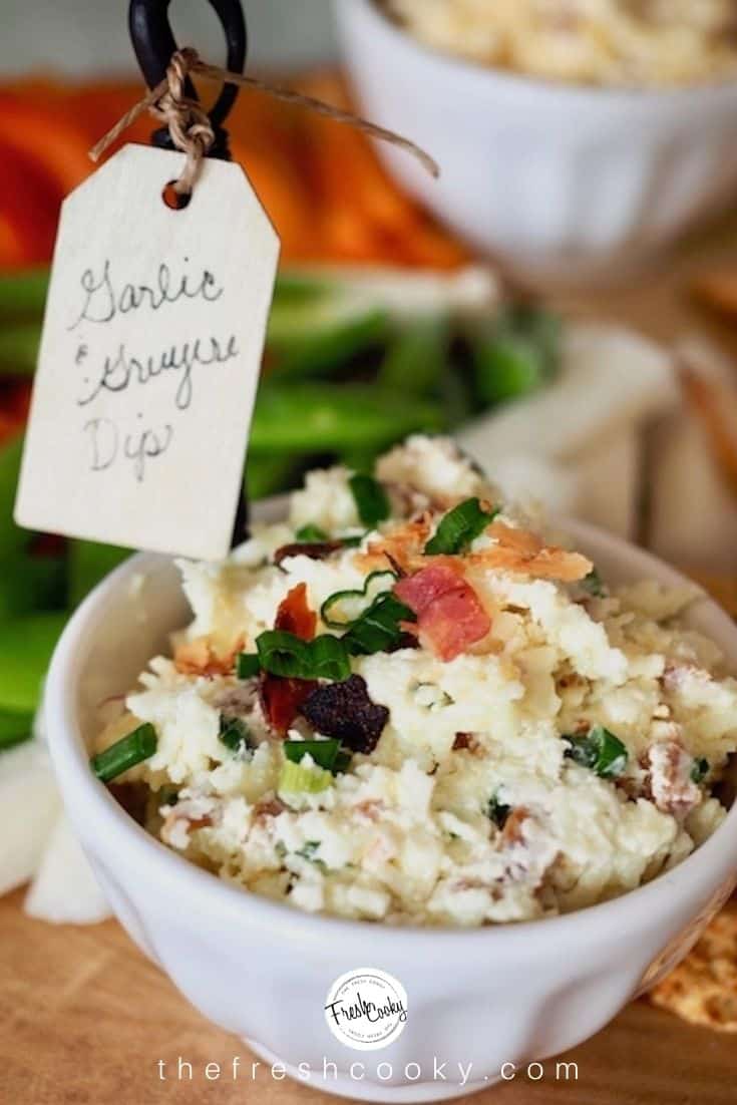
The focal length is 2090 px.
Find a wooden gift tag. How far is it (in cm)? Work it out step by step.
Pixel: (148, 357)
Edges: (121, 542), (181, 154)
Apparent size = √((181 - 121)² + (542 - 154)²) = 393 px
True size ≈ 6.5 cm
Distance from the camera = focal length · true size / apparent size = 2090 · 6.5 / 393 = 34.6 cm
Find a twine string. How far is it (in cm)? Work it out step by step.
Pixel: (199, 122)
Edges: (129, 109), (437, 165)
Apparent size = √((437 - 129)² + (165 - 109)²) = 313 px
True size ≈ 5.0 cm
Distance from the camera = focal length · true size / apparent size = 2090 · 5.0 / 313 = 33.4 cm
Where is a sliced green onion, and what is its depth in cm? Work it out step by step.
Pixel: (303, 657)
Edges: (257, 647), (349, 664)
Apparent size = √((349 - 257)² + (664 - 647)²) = 94 px
True size ≈ 1.5 cm
Distance from the camera = focal length · true size / apparent size = 2090 · 1.5 / 94 = 33.4 cm
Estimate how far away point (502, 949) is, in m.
0.302
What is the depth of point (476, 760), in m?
0.324
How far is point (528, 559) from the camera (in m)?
0.335
